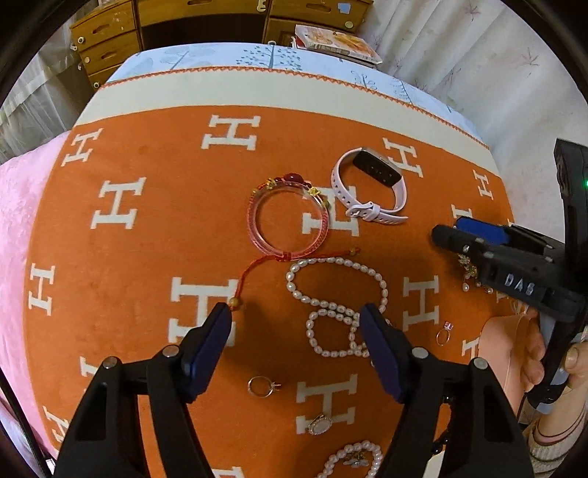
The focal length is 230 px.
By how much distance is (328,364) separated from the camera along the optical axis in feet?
0.464

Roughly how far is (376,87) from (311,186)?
0.722ft

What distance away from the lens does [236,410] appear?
12.2cm

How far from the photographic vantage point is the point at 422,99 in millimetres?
266

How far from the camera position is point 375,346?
85 mm

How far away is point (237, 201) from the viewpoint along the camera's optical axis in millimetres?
157

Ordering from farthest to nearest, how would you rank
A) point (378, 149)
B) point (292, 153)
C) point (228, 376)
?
point (378, 149) → point (292, 153) → point (228, 376)

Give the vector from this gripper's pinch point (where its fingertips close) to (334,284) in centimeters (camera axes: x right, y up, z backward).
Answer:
(3.0, 1.0, -2.6)

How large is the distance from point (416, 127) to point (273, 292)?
26.8 centimetres

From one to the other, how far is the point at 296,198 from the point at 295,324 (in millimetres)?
91

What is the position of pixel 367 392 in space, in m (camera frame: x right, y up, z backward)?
(0.057, -0.109, -0.141)

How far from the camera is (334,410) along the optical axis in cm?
13.3

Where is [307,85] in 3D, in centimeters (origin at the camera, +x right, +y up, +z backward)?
(1.7, 18.5, -20.7)

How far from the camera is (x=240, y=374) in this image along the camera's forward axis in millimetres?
129

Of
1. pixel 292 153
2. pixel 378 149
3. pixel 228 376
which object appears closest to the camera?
pixel 228 376

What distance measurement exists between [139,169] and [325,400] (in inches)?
9.03

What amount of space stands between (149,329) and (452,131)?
0.446 metres

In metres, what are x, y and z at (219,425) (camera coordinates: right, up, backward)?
(-0.051, -0.123, -0.116)

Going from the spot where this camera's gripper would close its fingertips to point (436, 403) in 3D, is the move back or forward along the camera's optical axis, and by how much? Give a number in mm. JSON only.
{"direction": "back", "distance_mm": 88}

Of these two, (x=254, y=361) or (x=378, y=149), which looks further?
(x=378, y=149)

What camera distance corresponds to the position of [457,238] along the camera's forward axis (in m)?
0.144

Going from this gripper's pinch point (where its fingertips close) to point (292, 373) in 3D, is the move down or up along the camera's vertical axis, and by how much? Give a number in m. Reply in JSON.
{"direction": "down", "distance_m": 0.049}

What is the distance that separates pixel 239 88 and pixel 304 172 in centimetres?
12.5

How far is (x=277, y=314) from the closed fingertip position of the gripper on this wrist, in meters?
0.019

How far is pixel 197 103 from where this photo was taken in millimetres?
174

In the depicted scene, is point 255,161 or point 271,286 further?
point 255,161
